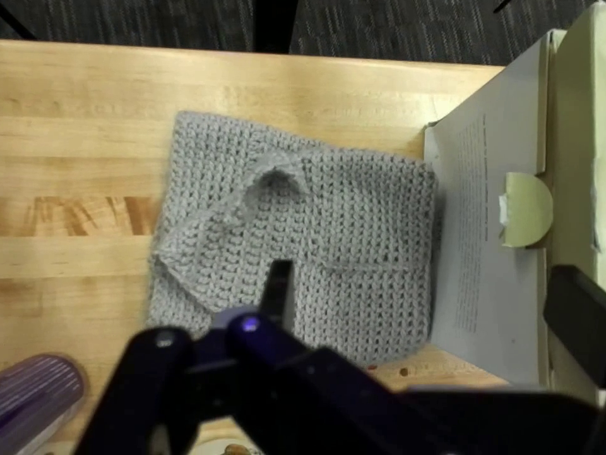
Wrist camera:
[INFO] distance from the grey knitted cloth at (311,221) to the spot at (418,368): 13.7 cm
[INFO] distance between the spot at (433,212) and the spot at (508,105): 9.5 cm
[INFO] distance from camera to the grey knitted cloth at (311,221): 30.8 cm
